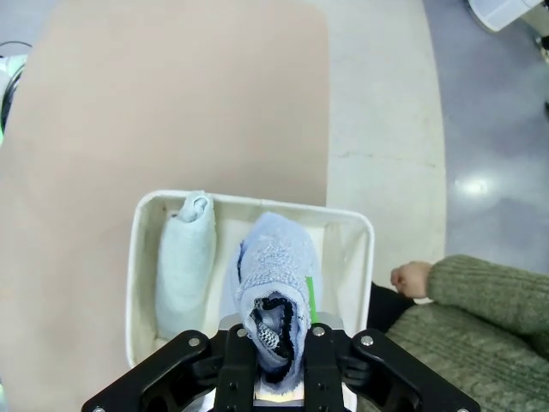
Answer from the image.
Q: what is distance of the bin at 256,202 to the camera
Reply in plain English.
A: The depth is 13.4in.
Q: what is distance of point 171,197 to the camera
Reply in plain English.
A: The depth is 12.9in.
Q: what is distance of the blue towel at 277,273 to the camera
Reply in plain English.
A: The depth is 4.5in.
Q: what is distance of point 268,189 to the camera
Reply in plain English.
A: The depth is 19.1in.
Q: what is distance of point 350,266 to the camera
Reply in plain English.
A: The depth is 15.7in.
